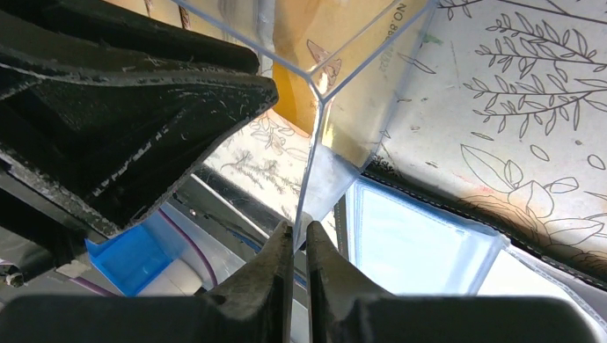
Query: Which one's nearer, the point at (5, 162) or the point at (151, 19)? Format: JSON
Result: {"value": "point at (5, 162)"}
Query: From this vantage point, how far off is the point at (32, 160) (mm)? Format: JSON
Result: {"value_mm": 99}
Query: How far does the camera sit from the point at (398, 49) (mm)? Format: JSON
Result: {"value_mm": 130}
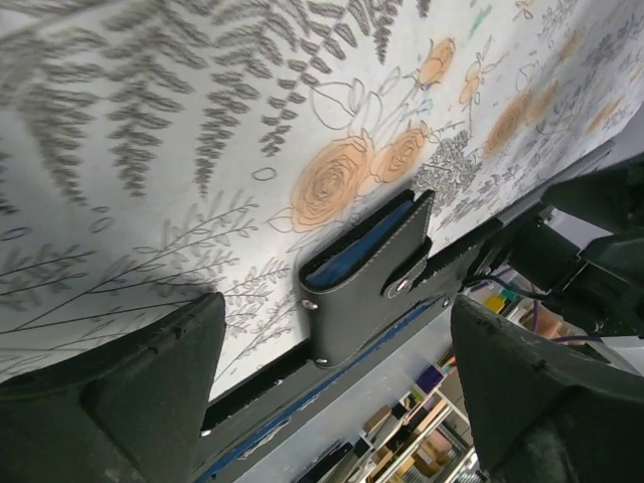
Query: Which one's nearer, the point at (220, 51) or the point at (540, 225)? Format: JSON
Result: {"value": "point at (220, 51)"}
Query: From this vantage point, how far off is the point at (389, 465) (mm)? Format: JSON
Result: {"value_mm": 3844}
Query: How far does the camera sit from the point at (602, 181) (mm)? Format: JSON
Result: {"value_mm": 285}
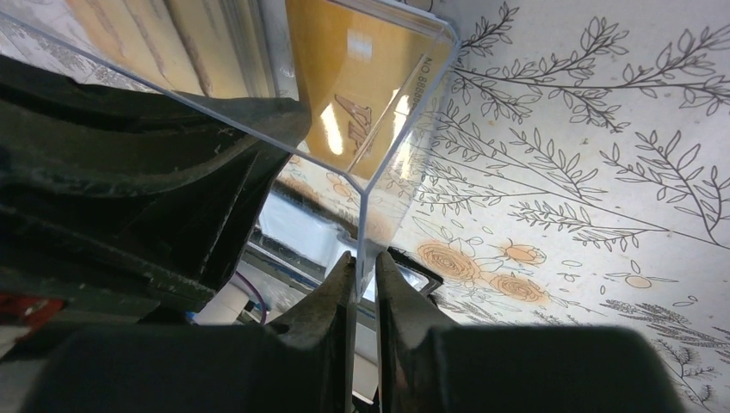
Query: Which one's nearer, the point at (638, 48) or the point at (456, 70)? Format: JSON
Result: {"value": "point at (638, 48)"}
Query: From this vantage point, how far off is the point at (446, 226) (mm)? Format: JSON
Result: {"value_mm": 196}
Query: How far does the camera sit from the point at (178, 65) (mm)? Format: JSON
Result: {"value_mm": 172}
